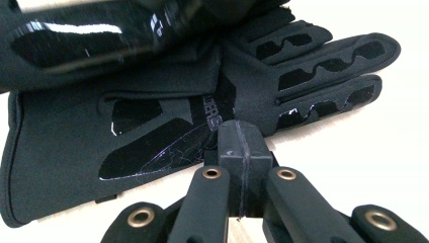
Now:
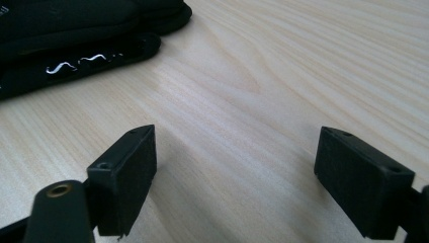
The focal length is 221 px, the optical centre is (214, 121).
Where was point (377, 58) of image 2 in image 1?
out of view
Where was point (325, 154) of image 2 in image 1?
on the gripper
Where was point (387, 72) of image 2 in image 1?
out of view
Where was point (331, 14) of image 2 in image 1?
out of view
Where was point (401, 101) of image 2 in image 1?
out of view
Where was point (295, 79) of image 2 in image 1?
out of view
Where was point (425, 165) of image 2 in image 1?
out of view
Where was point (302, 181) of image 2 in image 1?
out of view
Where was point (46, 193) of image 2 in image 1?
on the gripper
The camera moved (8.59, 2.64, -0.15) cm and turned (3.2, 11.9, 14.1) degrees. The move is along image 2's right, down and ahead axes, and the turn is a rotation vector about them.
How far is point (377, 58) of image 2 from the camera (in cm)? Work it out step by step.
Same point in image 1: out of view, so can't triangulate
Depth: about 13.9 cm
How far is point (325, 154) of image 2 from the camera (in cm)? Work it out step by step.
Same point in image 1: it moves with the camera, so can't triangulate
Depth: about 8.3 cm
